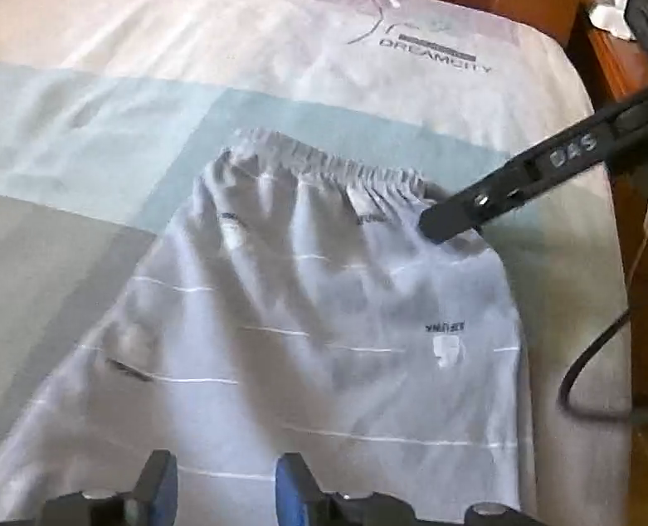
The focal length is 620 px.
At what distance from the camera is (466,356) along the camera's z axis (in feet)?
0.965

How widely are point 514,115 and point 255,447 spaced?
1.172 ft

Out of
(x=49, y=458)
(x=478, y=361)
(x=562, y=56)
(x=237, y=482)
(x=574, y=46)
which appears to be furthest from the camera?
(x=574, y=46)

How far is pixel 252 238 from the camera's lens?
0.325 meters

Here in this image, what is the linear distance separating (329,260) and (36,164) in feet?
0.664

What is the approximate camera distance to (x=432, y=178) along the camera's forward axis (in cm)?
39.9

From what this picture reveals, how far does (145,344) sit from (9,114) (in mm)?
259

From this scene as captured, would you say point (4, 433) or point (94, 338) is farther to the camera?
point (94, 338)

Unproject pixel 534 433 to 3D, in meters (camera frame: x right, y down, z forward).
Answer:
(0.100, 0.076, 0.270)

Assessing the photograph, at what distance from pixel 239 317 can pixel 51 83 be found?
296mm

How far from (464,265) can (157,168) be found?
0.194 metres

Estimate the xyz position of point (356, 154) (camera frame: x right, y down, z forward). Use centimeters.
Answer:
(2.2, -7.1, 40.6)

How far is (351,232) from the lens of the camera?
1.100ft

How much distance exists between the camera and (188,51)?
19.71 inches

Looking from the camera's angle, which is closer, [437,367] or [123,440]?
[123,440]

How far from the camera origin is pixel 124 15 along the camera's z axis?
0.559 m

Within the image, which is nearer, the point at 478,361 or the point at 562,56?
the point at 478,361

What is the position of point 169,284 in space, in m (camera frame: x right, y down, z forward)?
(-0.075, 0.010, 0.296)

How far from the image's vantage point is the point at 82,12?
1.854ft

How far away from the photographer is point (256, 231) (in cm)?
32.9

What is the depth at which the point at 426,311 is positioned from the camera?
1.018 ft

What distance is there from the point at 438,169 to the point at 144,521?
348 millimetres

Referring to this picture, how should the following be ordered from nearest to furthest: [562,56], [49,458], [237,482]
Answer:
[49,458] → [237,482] → [562,56]
